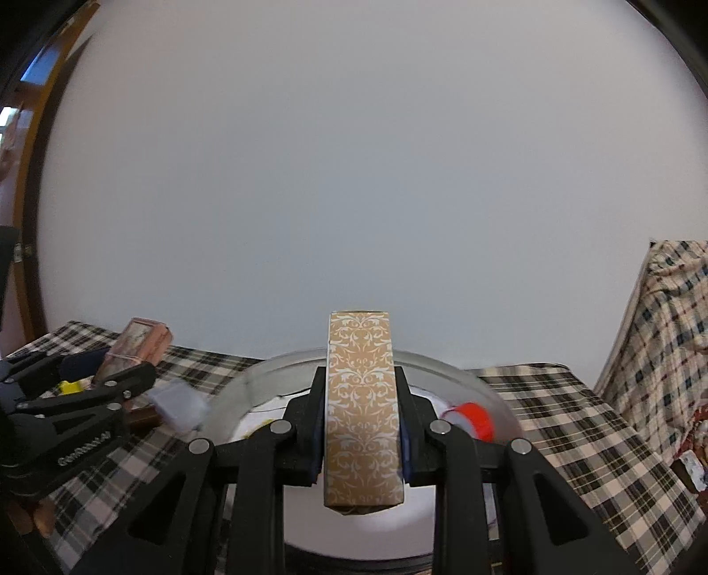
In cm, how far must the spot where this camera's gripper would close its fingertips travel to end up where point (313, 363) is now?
20.0

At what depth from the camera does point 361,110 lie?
0.310 meters

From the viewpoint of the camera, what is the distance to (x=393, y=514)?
0.550 feet

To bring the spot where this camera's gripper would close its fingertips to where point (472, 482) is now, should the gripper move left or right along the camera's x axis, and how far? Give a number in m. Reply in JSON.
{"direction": "right", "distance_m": 0.027}

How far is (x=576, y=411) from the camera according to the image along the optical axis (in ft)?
0.912

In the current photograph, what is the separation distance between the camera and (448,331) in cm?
39.8

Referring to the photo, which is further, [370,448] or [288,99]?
[288,99]

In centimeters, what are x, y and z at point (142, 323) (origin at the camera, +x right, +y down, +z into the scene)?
(-16.5, 1.4, 16.2)

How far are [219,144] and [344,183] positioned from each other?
215mm

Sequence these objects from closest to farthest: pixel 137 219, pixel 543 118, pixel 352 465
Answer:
pixel 352 465
pixel 543 118
pixel 137 219

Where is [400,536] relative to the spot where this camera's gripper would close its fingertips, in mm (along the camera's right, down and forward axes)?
(32, 137, 18)

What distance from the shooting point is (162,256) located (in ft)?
1.259

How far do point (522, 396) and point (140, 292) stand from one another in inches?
26.85

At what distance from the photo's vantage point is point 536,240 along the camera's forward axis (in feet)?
1.156

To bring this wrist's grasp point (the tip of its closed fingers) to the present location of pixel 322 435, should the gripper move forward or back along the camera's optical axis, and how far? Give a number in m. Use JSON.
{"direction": "back", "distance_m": 0.046}

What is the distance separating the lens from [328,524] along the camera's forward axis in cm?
15.7

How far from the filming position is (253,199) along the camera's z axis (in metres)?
0.356

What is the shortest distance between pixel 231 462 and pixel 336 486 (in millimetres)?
32

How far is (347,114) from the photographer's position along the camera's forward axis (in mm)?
313

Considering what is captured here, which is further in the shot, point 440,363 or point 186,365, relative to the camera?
point 186,365

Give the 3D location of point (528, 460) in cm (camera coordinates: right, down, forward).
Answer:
(4.9, 4.4, 5.6)

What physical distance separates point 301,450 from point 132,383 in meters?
0.123

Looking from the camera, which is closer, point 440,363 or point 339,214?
point 440,363

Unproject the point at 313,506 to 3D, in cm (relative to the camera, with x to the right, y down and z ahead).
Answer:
(-3.4, 16.0, 17.2)

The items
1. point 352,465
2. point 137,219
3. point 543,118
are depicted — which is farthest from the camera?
point 137,219

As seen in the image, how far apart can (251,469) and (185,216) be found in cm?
44.1

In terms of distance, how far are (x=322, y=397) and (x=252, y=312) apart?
0.340 meters
